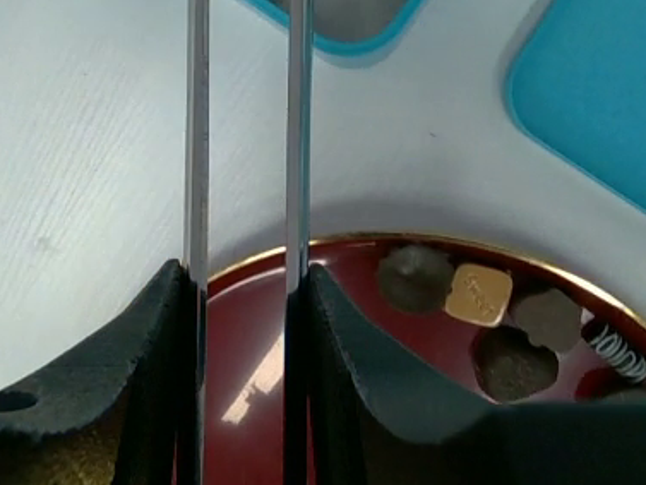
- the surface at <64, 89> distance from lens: 11.5 inches
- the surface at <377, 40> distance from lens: 8.9 inches
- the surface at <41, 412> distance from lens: 2.7 inches
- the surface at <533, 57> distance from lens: 10.8 inches
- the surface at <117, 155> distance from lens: 11.6 inches
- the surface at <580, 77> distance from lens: 10.8 inches
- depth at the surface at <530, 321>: 10.8 inches
